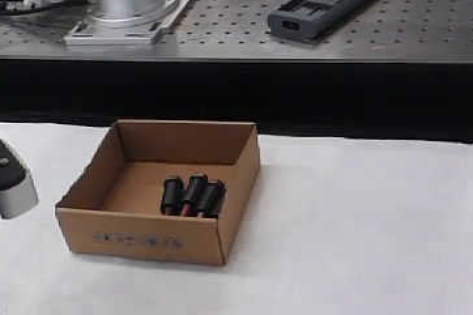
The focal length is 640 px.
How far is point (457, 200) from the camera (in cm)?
54.7
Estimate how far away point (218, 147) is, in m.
0.632
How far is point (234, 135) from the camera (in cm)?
61.7
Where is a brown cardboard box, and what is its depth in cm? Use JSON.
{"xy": [139, 238], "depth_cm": 53.9}
